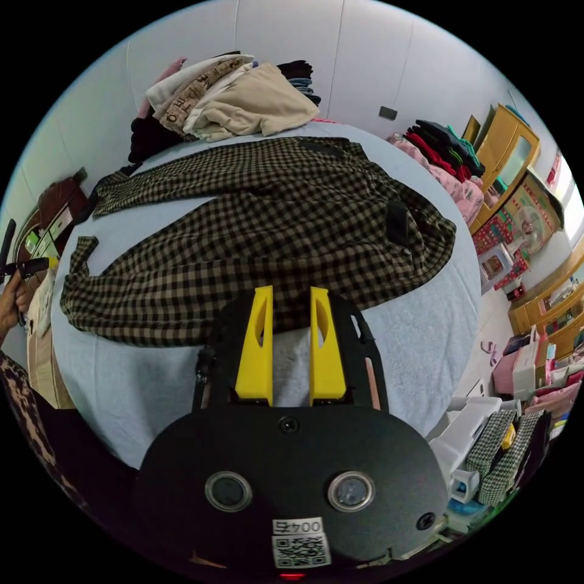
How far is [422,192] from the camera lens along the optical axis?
0.371m

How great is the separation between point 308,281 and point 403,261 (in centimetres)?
17.3

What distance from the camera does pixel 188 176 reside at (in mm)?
307

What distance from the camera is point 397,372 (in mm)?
189

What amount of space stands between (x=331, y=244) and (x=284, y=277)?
10.3 centimetres

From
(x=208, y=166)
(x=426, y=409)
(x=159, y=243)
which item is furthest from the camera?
(x=208, y=166)

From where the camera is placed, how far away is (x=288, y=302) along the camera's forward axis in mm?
217

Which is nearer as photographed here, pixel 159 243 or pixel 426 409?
pixel 426 409

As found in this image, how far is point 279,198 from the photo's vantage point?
29.2cm

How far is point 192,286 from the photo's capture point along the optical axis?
20.6 cm

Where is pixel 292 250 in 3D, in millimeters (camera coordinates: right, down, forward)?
(2, -67, 245)

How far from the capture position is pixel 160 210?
0.950 ft

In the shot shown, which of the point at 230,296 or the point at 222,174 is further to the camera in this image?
the point at 222,174

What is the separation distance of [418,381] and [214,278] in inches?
12.50

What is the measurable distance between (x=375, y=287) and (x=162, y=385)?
1.081 ft

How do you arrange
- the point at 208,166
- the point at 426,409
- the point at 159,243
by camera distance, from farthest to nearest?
the point at 208,166 → the point at 159,243 → the point at 426,409

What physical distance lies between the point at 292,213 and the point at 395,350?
0.879 ft

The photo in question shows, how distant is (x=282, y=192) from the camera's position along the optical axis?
0.292 m

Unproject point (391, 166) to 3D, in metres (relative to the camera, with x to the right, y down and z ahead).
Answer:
(0.344, -0.444, 0.421)

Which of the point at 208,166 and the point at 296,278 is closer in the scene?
the point at 296,278

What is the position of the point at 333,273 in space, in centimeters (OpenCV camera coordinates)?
(5.7, -3.1, 22.8)

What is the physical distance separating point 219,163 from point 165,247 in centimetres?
33.2

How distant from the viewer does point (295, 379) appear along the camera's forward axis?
185 millimetres
